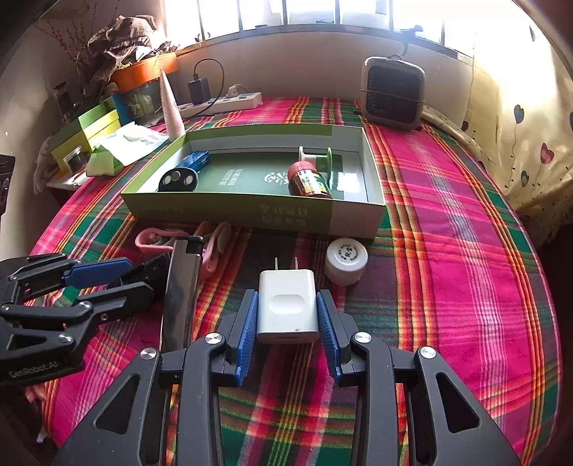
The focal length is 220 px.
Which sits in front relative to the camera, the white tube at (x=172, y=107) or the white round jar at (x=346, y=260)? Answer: the white round jar
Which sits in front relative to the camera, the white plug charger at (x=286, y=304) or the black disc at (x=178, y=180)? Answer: the white plug charger
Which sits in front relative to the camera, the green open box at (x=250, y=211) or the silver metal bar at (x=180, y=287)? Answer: the silver metal bar
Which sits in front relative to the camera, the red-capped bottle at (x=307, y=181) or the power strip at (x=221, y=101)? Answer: the red-capped bottle
